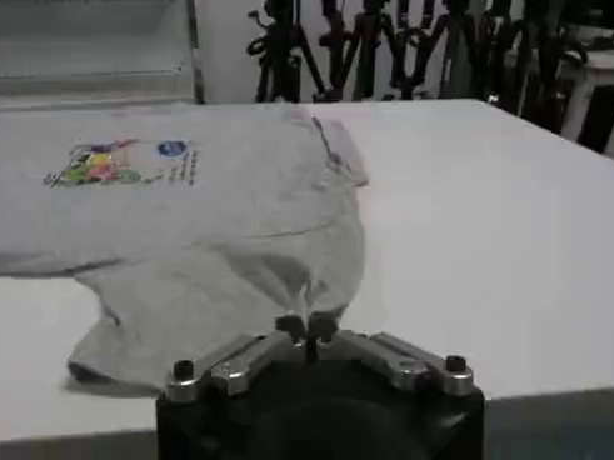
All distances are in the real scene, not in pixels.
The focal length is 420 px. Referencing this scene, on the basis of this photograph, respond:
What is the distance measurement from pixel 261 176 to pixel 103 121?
0.32 metres

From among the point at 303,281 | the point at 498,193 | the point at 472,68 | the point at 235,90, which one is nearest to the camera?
the point at 303,281

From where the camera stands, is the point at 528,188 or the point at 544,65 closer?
the point at 528,188

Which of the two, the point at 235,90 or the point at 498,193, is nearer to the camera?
the point at 498,193

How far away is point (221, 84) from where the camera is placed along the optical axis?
4.857ft

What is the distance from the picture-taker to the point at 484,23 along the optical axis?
3.990ft

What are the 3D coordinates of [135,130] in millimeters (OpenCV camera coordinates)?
(-234, -135, 558)

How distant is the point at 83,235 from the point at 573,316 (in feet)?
1.15

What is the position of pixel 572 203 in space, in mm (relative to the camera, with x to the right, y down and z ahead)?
(248, -25, 392)

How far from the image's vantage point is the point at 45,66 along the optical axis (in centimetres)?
125.0

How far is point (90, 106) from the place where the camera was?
98.1 cm

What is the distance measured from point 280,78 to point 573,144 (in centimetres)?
76.1

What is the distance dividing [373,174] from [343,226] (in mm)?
137

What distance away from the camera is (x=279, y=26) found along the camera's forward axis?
1.12m

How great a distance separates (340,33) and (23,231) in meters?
1.03

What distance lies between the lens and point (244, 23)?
4.686 feet

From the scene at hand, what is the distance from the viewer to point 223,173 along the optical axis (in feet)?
1.43

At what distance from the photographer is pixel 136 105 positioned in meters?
1.01

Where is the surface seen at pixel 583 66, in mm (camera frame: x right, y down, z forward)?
(810, -477, 1233)

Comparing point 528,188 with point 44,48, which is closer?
point 528,188

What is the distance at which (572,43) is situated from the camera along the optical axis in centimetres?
119.5

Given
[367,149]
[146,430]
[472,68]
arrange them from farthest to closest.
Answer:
[472,68], [367,149], [146,430]

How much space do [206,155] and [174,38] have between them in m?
1.01
